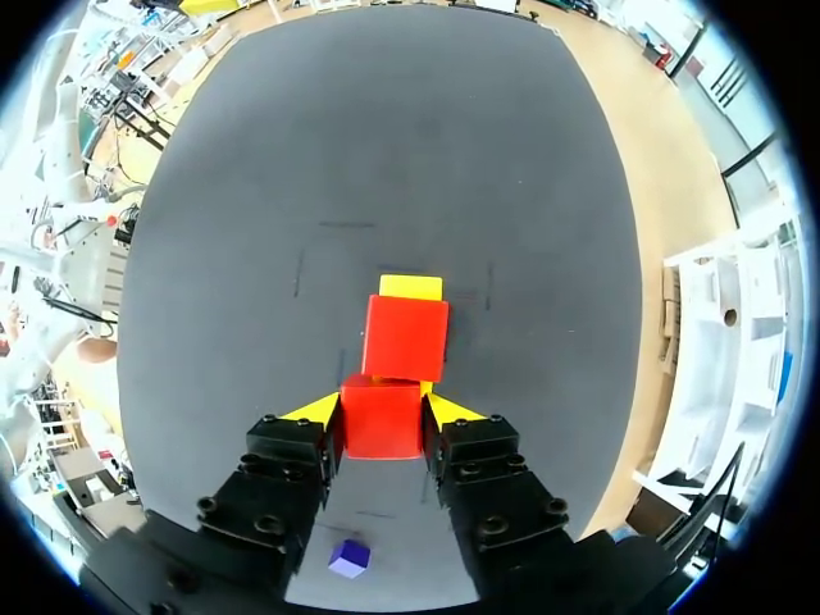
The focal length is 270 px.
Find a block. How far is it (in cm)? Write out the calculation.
Position in the image: (405, 329)
Endpoints: (401, 379), (409, 298)
Size in the image = sqrt((409 - 401)^2 + (379 - 298)^2) = 81 px
Actual size ≈ 3.0 cm
Distance = focal length * actual size / size in the image = 270 * 3.0 / 81 = 10.0 cm
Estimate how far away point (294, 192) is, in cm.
24.0
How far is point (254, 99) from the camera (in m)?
0.27
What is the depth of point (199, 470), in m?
0.22
